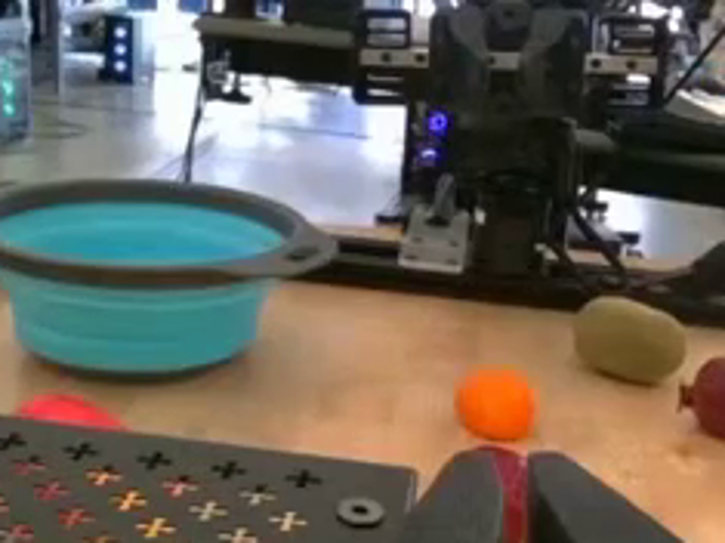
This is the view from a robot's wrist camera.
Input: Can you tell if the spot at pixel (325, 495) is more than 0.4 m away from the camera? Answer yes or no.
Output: no
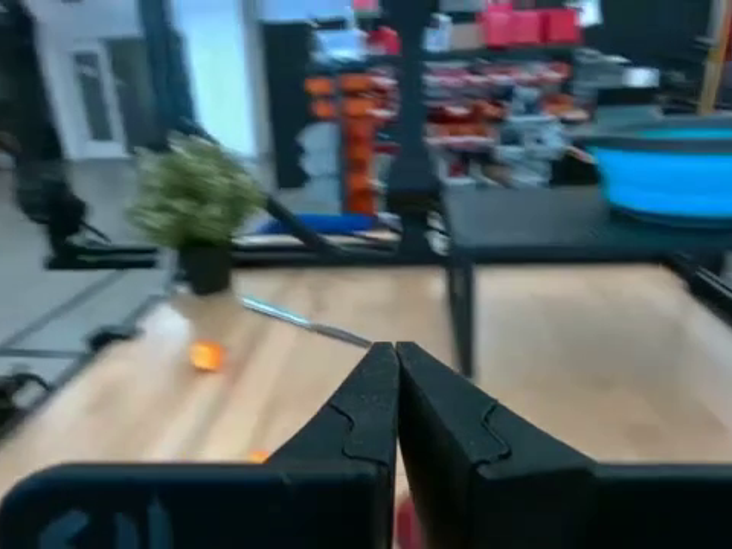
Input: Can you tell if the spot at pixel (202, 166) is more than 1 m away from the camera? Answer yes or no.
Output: no
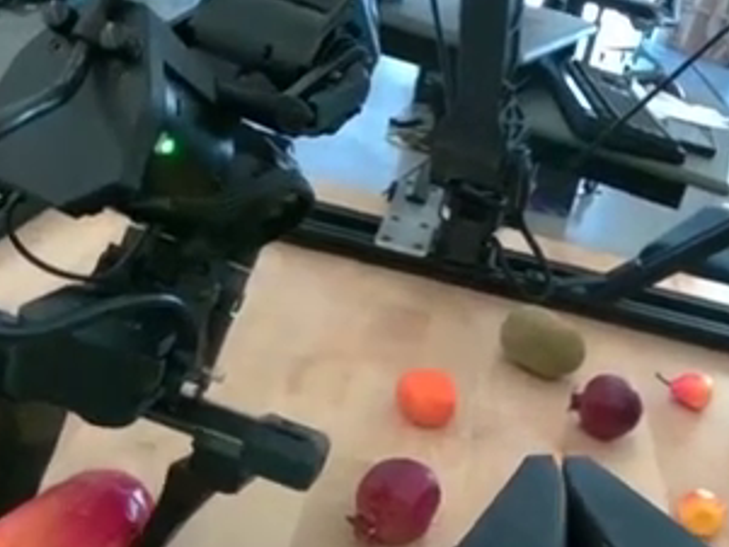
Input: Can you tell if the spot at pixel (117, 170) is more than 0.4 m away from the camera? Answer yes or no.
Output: no
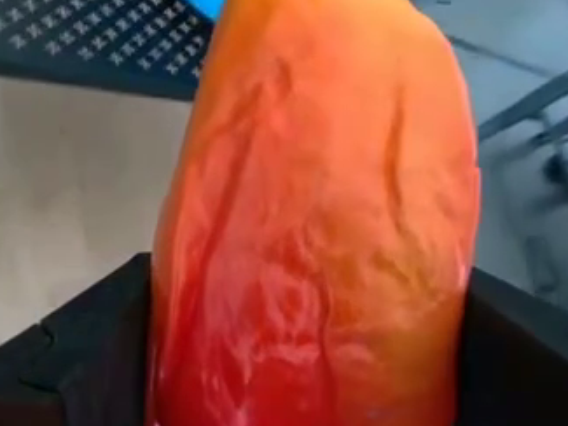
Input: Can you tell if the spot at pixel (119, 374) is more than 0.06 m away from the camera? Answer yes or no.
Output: yes
